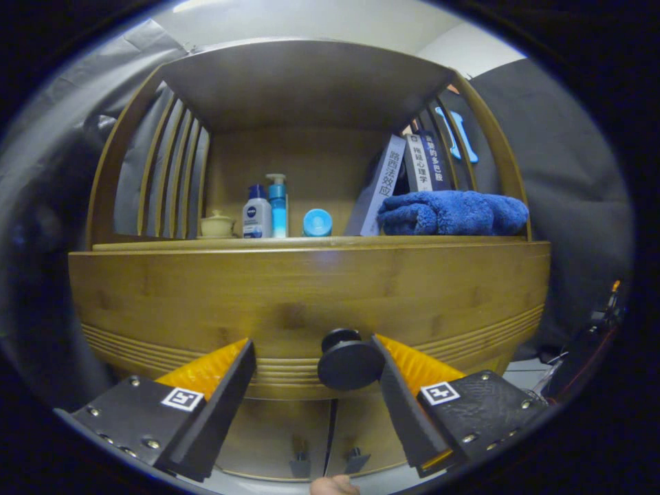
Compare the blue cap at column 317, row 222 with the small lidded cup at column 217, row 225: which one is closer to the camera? The closer one is the blue cap.
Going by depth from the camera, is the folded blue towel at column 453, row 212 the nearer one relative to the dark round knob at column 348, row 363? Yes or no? no
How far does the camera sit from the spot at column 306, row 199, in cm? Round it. It's 54cm away.
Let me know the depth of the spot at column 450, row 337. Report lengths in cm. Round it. Looks like 16cm.
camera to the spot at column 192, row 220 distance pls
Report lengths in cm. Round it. Roughly 43cm from the viewpoint.
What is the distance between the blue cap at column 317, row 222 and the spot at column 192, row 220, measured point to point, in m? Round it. ~0.35m
